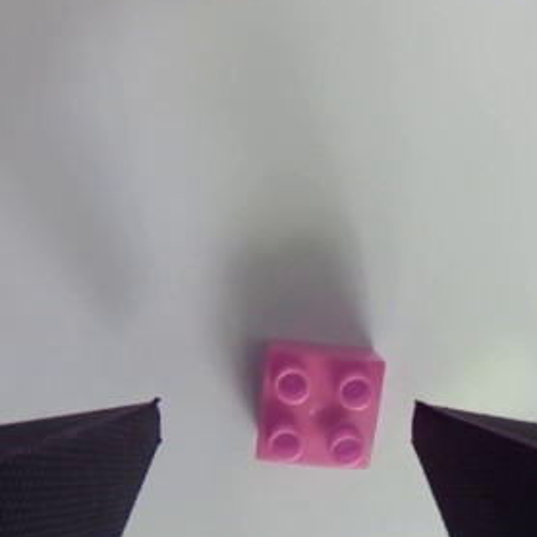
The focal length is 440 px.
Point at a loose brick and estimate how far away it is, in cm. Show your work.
Location: (319, 404)
Endpoints: (258, 399), (378, 410)
Apparent size = sqrt((378 - 258)**2 + (410 - 399)**2) = 121 px
Real size ~ 3.1 cm
Depth = focal length * real size / apparent size = 440 * 3.1 / 121 = 11.3 cm
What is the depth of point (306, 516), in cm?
13.5
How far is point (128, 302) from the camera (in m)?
0.131
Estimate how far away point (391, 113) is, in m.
0.125
